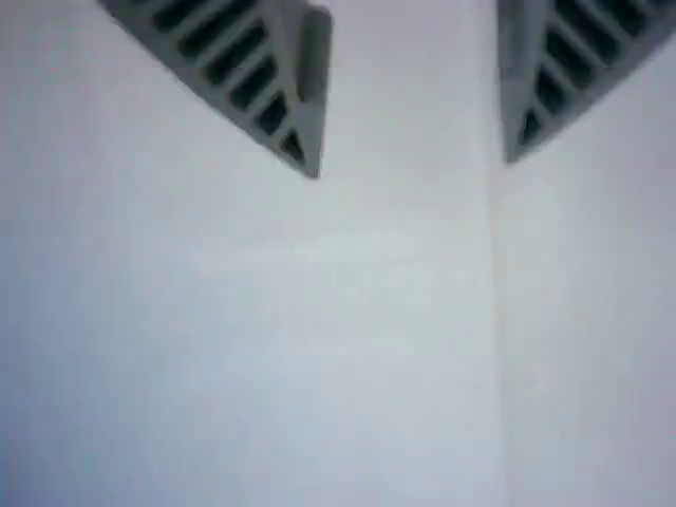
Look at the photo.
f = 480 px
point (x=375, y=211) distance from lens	0.19 m
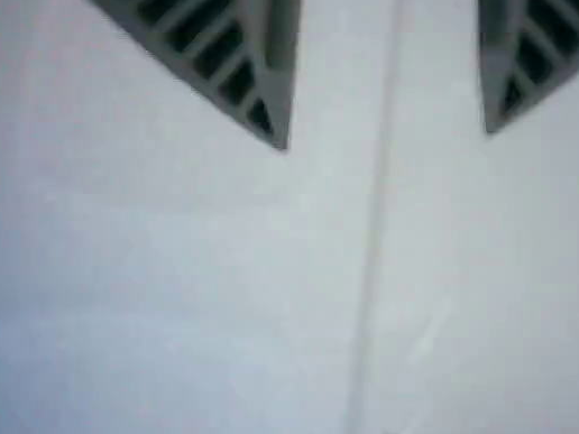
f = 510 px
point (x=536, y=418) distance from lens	0.20 m
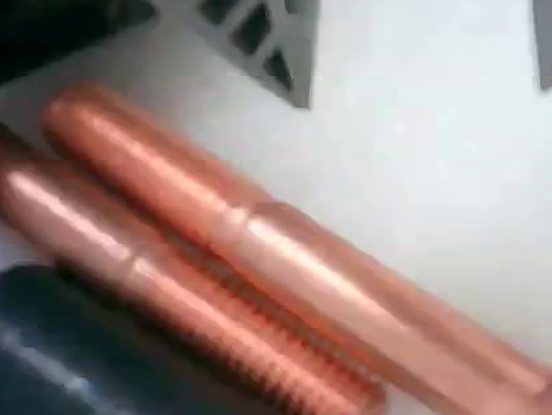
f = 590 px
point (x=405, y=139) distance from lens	0.16 m
